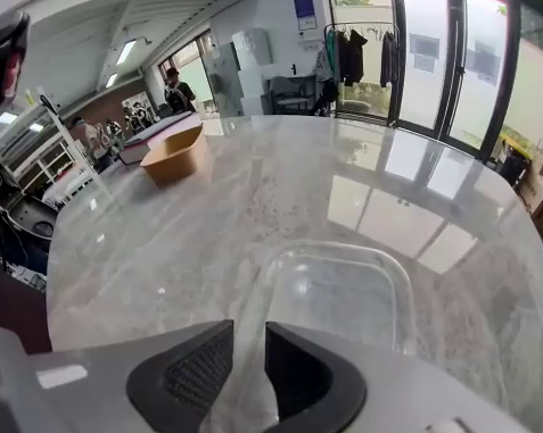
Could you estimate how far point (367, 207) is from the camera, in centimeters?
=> I'd say 17.9 cm.
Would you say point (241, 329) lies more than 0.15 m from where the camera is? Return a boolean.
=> False
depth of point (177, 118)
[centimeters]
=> Point (177, 118) sits about 47.6 cm away.
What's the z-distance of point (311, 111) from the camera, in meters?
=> Roughly 2.509 m.
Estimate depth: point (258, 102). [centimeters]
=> Roughly 276.2 cm.
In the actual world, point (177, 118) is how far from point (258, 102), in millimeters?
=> Roughly 2831 mm.
